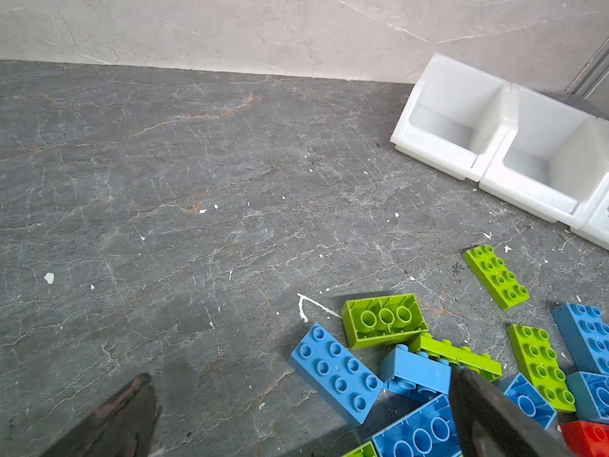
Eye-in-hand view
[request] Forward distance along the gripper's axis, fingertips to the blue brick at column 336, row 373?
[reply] 0.087 metres
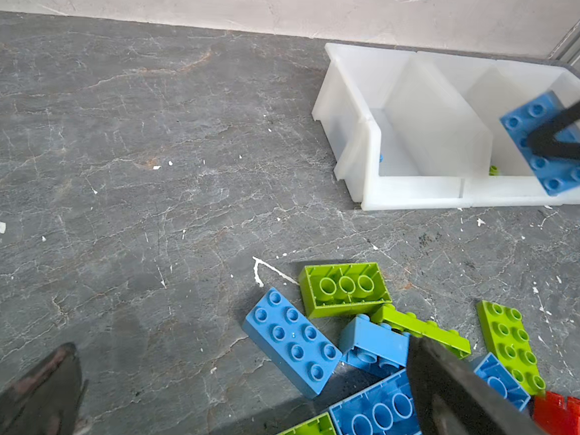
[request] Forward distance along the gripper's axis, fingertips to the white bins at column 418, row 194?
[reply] 0.211 metres
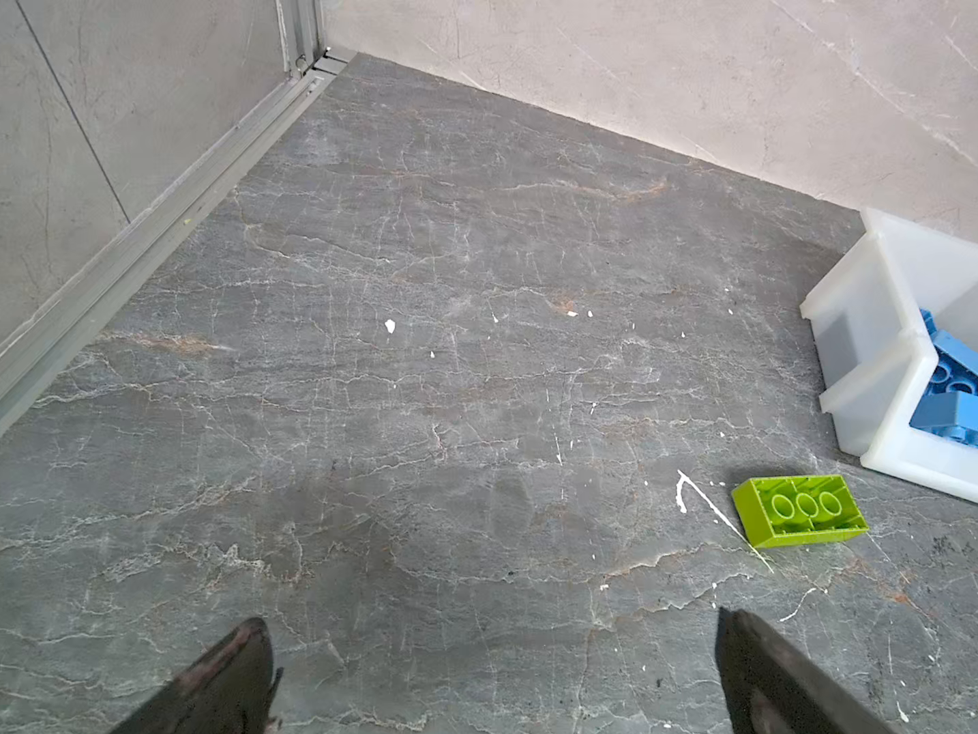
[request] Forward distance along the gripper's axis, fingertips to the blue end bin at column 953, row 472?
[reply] 0.158 metres
